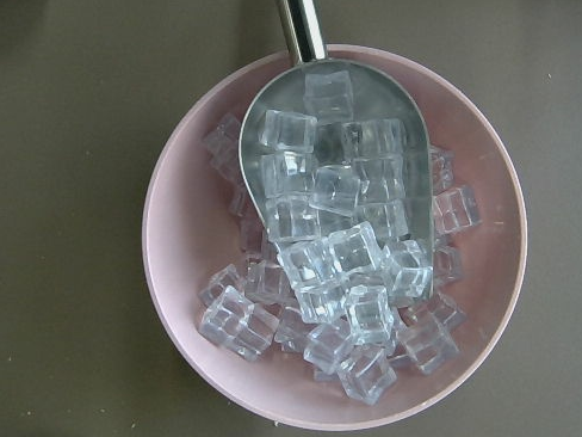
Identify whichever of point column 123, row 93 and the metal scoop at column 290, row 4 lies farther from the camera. point column 123, row 93
